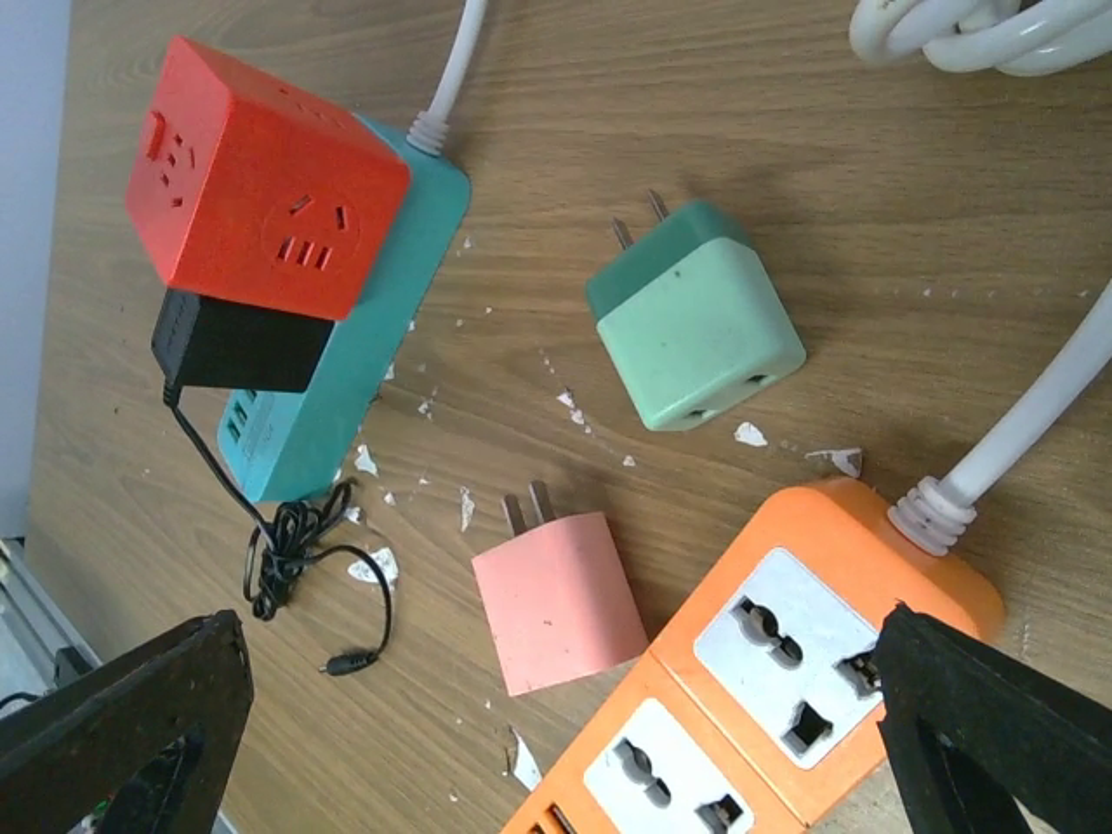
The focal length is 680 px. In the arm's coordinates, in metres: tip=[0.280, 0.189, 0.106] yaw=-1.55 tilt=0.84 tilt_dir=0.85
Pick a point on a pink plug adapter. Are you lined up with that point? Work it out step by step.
Pink plug adapter: pixel (553, 589)
Where the gripper would land if it went straight down: (752, 588)
Error right in the image ≈ -0.059 m
Error up in the image ≈ -0.008 m
Image right, in the arm's axes = (cos(yaw), sin(yaw)) = (cos(-1.55), sin(-1.55)) = (0.021, -1.000)
Image up, in the arm's axes = (-sin(yaw), cos(yaw)) = (1.000, 0.021)
Move = error right × image right + error up × image up = -0.059 × (0.021, -1.000) + (-0.008) × (1.000, 0.021) = (-0.009, 0.059) m
New position = tip + move = (0.280, 0.189) + (-0.009, 0.059) = (0.271, 0.248) m
Distance to move = √((-0.009)² + 0.059²) = 0.060 m
Lined up (within 0.02 m)? 0.060 ≥ 0.02, so no
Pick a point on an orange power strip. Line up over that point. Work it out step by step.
Orange power strip: pixel (739, 728)
Where the gripper would land if it went straight down: (752, 588)
Error right in the image ≈ -0.005 m
Error up in the image ≈ -0.031 m
Image right, in the arm's axes = (cos(yaw), sin(yaw)) = (cos(-1.55), sin(-1.55)) = (0.021, -1.000)
Image up, in the arm's axes = (-sin(yaw), cos(yaw)) = (1.000, 0.021)
Move = error right × image right + error up × image up = -0.005 × (0.021, -1.000) + (-0.031) × (1.000, 0.021) = (-0.031, 0.004) m
New position = tip + move = (0.280, 0.189) + (-0.031, 0.004) = (0.249, 0.193) m
Distance to move = √((-0.031)² + 0.004²) = 0.031 m
Already lined up (within 0.02 m)? 0.031 ≥ 0.02, so no
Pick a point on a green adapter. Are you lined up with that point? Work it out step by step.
Green adapter: pixel (697, 330)
Where the gripper would land if it went straight down: (752, 588)
Error right in the image ≈ -0.014 m
Error up in the image ≈ 0.057 m
Image right, in the arm's axes = (cos(yaw), sin(yaw)) = (cos(-1.55), sin(-1.55)) = (0.021, -1.000)
Image up, in the arm's axes = (-sin(yaw), cos(yaw)) = (1.000, 0.021)
Move = error right × image right + error up × image up = -0.014 × (0.021, -1.000) + 0.057 × (1.000, 0.021) = (0.057, 0.015) m
New position = tip + move = (0.280, 0.189) + (0.057, 0.015) = (0.337, 0.204) m
Distance to move = √(0.057² + 0.015²) = 0.059 m
Lined up (within 0.02 m)? 0.059 ≥ 0.02, so no
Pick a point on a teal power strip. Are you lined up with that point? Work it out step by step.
Teal power strip: pixel (284, 442)
Where the gripper would land if it went straight down: (752, 588)
Error right in the image ≈ -0.193 m
Error up in the image ≈ 0.037 m
Image right, in the arm's axes = (cos(yaw), sin(yaw)) = (cos(-1.55), sin(-1.55)) = (0.021, -1.000)
Image up, in the arm's axes = (-sin(yaw), cos(yaw)) = (1.000, 0.021)
Move = error right × image right + error up × image up = -0.193 × (0.021, -1.000) + 0.037 × (1.000, 0.021) = (0.033, 0.194) m
New position = tip + move = (0.280, 0.189) + (0.033, 0.194) = (0.313, 0.383) m
Distance to move = √(0.033² + 0.194²) = 0.197 m
Lined up (within 0.02 m)? 0.197 ≥ 0.02, so no
